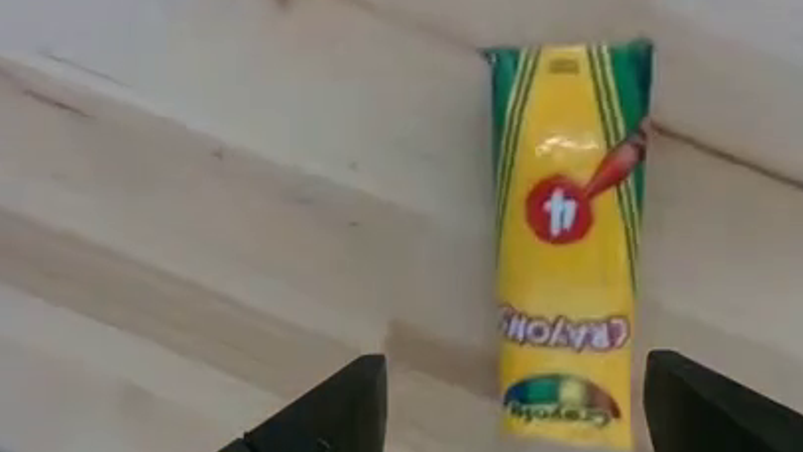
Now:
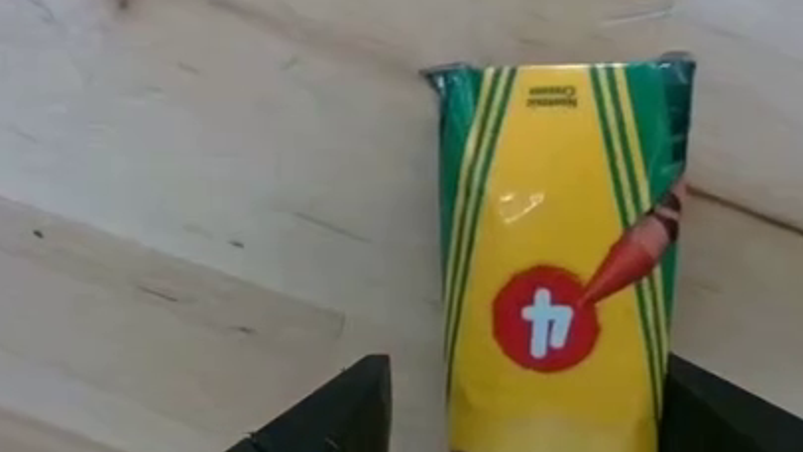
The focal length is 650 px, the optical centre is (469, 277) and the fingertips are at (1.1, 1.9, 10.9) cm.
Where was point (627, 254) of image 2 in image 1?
[610, 166]
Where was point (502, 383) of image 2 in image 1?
[531, 253]
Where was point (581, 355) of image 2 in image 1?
[582, 233]
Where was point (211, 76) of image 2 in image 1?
[339, 49]
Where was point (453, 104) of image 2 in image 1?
[500, 72]
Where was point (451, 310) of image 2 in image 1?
[498, 206]
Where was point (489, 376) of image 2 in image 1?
[523, 248]
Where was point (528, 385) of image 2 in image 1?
[548, 254]
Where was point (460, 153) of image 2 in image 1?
[505, 104]
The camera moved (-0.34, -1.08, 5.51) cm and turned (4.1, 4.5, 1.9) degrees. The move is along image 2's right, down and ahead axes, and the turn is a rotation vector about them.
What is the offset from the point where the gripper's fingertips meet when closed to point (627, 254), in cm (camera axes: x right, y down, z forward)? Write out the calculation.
In image 1: (610, 166)
Lens distortion: small
With the camera's turn undone = (610, 166) rotated by (-4.1, -4.5, -1.9) degrees = (553, 211)
Disparity in x = 553 - 627 = -74 px
Pixels from centre = 553 - 469 = 84 px
Depth = (focal length * move right - pixels from centre * move ahead) / disparity = (650 * (-0.34) - 84 * 5.51) / (-74) = (-221 - 462.84) / (-74) = -683.84 / (-74) = 9.2 cm
Right of the camera = (x - centre x) * depth / focal length = (627 - 469) * 9.2 / 650 = 2.2 cm
Down from the camera = (y - centre y) * depth / focal length = (254 - 277) * 9.2 / 650 = -0.3 cm
From the fingertips = (right, down, depth) - fingertips = (2.2, -0.3, 9.2) - (1.1, 1.9, 10.9) = (1.1, -2.2, -1.7) cm
Is that point where the fingertips would close? no
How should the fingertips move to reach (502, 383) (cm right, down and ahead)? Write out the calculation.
In image 1: (531, 253)
Lens distortion: small
With the camera's turn undone = (531, 253) rotated by (-4.1, -4.5, -1.9) degrees = (480, 298)
Disparity in y = 298 - 383 = -85 px
Pixels from centre = 298 - 277 = 21 px
Depth = (focal length * move down - pixels from centre * move ahead) / disparity = (650 * (-1.08) - 21 * 5.51) / (-85) = (-702 - 115.71) / (-85) = -817.71 / (-85) = 9.6 cm
Right of the camera = (x - centre x) * depth / focal length = (502 - 469) * 9.6 / 650 = 0.5 cm
Down from the camera = (y - centre y) * depth / focal length = (383 - 277) * 9.6 / 650 = 1.6 cm
From the fingertips = (right, down, depth) - fingertips = (0.5, 1.6, 9.6) - (1.1, 1.9, 10.9) = (-0.6, -0.3, -1.3) cm
Is that point where the fingertips would close? yes
